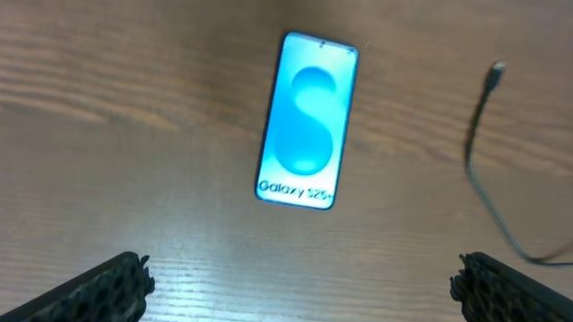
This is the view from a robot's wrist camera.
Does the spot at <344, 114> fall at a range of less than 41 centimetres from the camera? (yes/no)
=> Yes
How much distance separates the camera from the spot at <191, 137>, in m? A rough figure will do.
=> 0.29 metres
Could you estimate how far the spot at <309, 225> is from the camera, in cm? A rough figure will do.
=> 31 centimetres
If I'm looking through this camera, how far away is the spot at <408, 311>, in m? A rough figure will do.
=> 0.33 metres
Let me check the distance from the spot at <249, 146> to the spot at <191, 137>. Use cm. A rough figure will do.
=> 5 centimetres
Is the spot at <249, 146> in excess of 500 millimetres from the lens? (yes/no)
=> No
